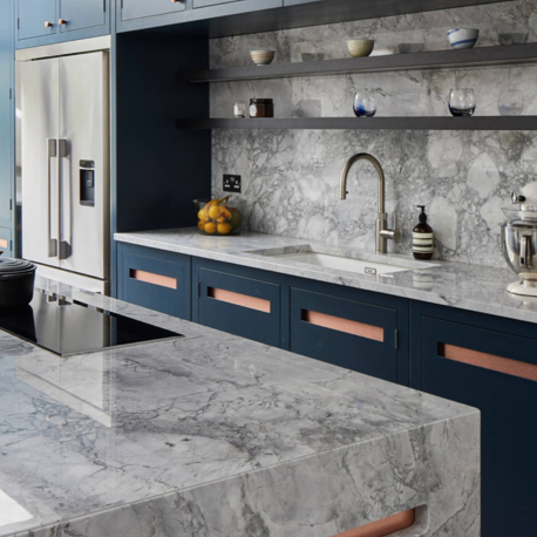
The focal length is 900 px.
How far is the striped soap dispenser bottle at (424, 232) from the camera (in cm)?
367.4
